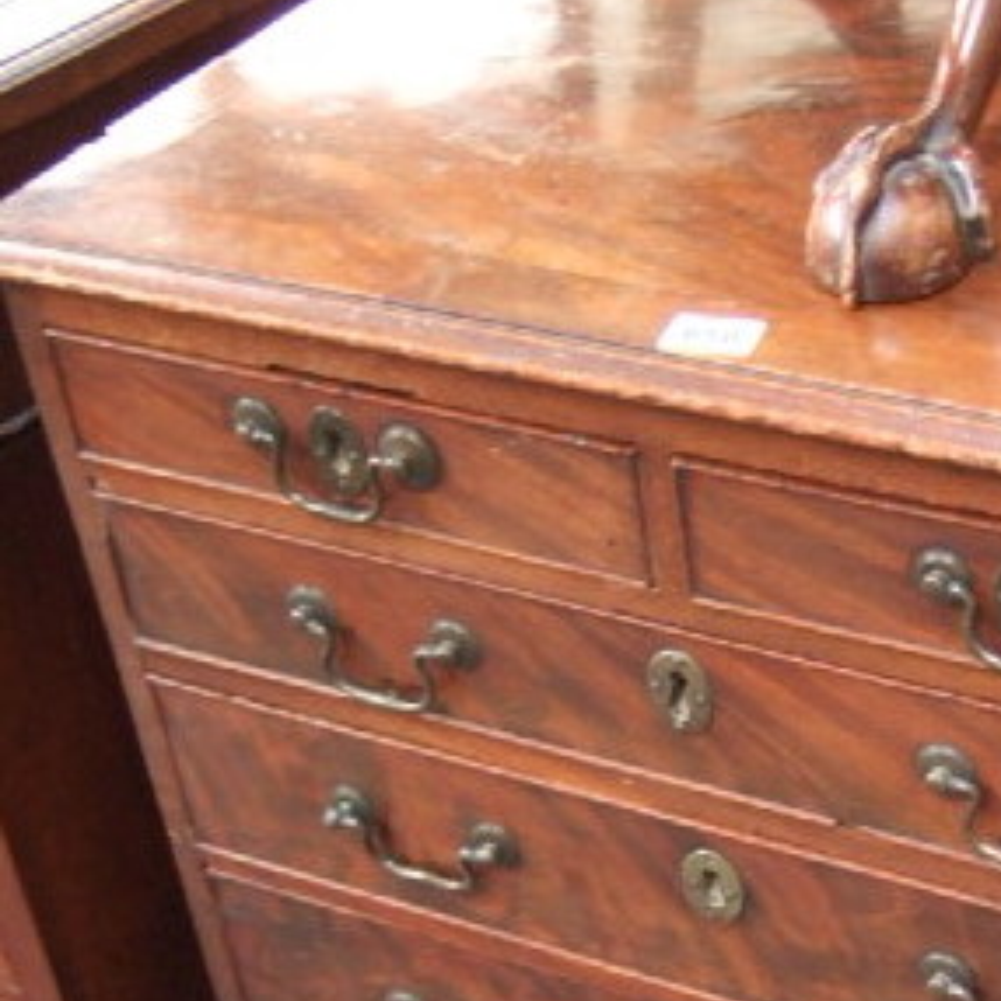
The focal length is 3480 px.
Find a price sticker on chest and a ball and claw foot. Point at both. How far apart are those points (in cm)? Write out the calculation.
Price sticker on chest: pixel (712, 337), depth ≈ 163.9 cm
Ball and claw foot: pixel (897, 215), depth ≈ 163.8 cm
Difference in the image plane ≈ 10.5 cm
Depth difference = 163.9 − 163.8 = 0.1 cm
Straight-line distance = √(difference in the image plane² + depth difference²) = √(10.5² + 0.1²) = 10.5 cm
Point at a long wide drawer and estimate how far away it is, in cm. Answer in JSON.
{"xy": [796, 740], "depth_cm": 174.1}
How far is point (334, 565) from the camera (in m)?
1.820
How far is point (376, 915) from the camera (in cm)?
198.0
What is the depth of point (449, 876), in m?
1.936
